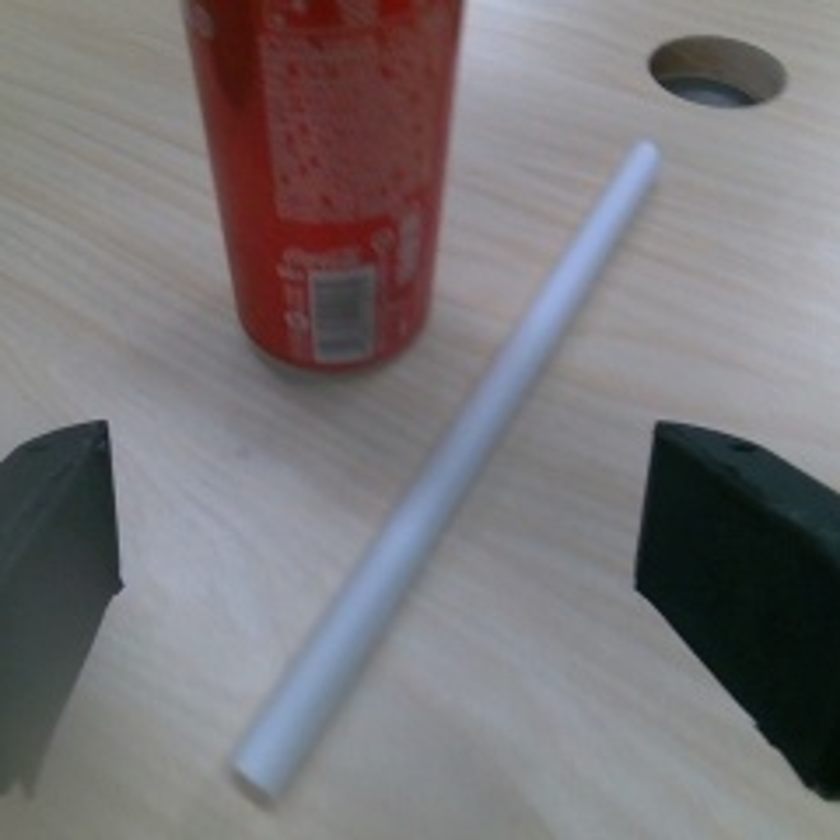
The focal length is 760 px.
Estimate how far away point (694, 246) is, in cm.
23.7
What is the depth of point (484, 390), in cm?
20.7
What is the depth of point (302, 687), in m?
0.163
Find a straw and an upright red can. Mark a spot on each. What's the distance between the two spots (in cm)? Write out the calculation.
Straw: pixel (453, 460), depth ≈ 19.4 cm
Upright red can: pixel (330, 166), depth ≈ 16.4 cm
Offset in the image plane ≈ 7.2 cm
Depth offset = 19.4 − 16.4 = 3.0 cm
Distance = √(offset in the image plane² + depth offset²) = √(7.2² + 3.0²) = 7.8 cm
